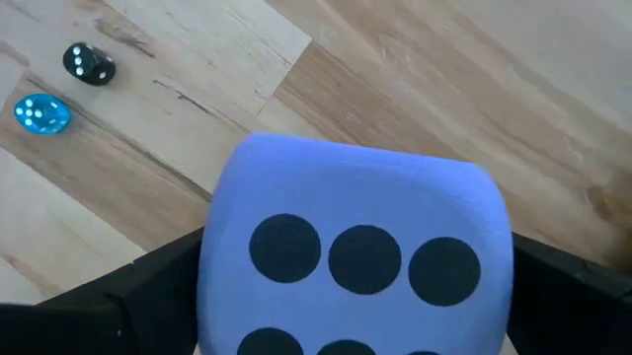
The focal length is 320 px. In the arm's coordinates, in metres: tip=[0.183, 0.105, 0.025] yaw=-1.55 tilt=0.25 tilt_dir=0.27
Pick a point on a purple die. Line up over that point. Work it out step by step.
Purple die: pixel (356, 257)
Where the gripper would land: (353, 229)
Offset right in the picture ≈ -0.001 m
Offset up in the picture ≈ 0.006 m, ignoring height (the point only appears below the landing spot because of the viewpoint)
Picture right, in the arm's axes = (cos(yaw), sin(yaw)) = (cos(-1.55), sin(-1.55)) = (0.021, -1.000)
Picture up, in the arm's axes = (-sin(yaw), cos(yaw)) = (1.000, 0.021)
Move = offset right × picture right + offset up × picture up = -0.001 × (0.021, -1.000) + 0.006 × (1.000, 0.021) = (0.006, 0.001) m
Goal = tip + move = (0.183, 0.105) + (0.006, 0.001) = (0.189, 0.106) m
Distance to move = √(0.006² + 0.001²) = 0.006 m
Lined up before moving (within 0.02 m)? 0.006 < 0.02, so yes
